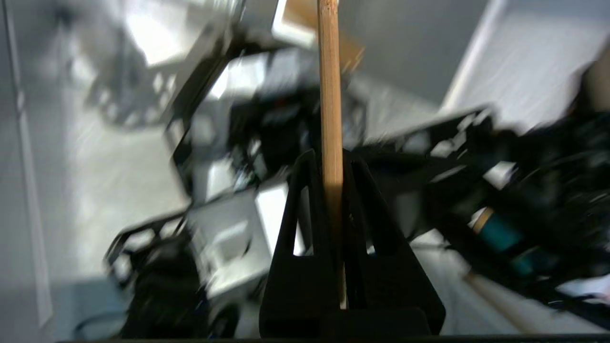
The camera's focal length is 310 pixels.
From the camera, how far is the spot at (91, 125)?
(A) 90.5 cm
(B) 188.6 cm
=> (A)
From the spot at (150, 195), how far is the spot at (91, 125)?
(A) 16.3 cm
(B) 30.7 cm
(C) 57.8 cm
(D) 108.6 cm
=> (B)
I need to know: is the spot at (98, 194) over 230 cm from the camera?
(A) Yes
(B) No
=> (B)
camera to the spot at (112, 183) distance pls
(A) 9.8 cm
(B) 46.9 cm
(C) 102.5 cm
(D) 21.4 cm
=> (C)
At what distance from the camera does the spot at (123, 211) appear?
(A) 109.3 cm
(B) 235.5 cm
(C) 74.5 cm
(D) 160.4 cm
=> (A)
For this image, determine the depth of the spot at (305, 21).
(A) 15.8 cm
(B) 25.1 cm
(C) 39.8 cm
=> (C)
